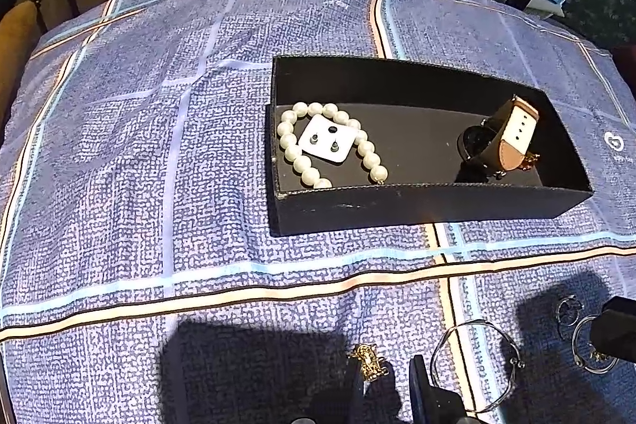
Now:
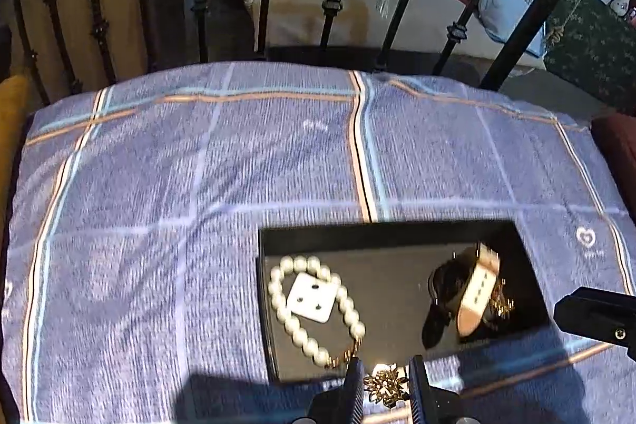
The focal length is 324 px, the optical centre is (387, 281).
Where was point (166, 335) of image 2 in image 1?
[154, 181]
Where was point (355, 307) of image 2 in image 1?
[376, 152]
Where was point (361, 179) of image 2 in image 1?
[382, 49]
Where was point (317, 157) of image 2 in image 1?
[336, 30]
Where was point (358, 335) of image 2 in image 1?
[378, 178]
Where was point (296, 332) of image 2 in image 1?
[307, 171]
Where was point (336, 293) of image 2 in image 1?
[355, 137]
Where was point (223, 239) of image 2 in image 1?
[231, 91]
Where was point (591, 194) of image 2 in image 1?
[617, 108]
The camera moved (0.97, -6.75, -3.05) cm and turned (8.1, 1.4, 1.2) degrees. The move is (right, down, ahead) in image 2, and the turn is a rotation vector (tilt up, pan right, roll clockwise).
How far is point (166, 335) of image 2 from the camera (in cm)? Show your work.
Same point in image 1: (154, 181)
Lens distortion: too large to triangulate
Depth ≈ 17.2 cm
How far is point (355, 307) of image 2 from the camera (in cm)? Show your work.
Same point in image 1: (376, 152)
Lens distortion: too large to triangulate
Depth ≈ 22.3 cm
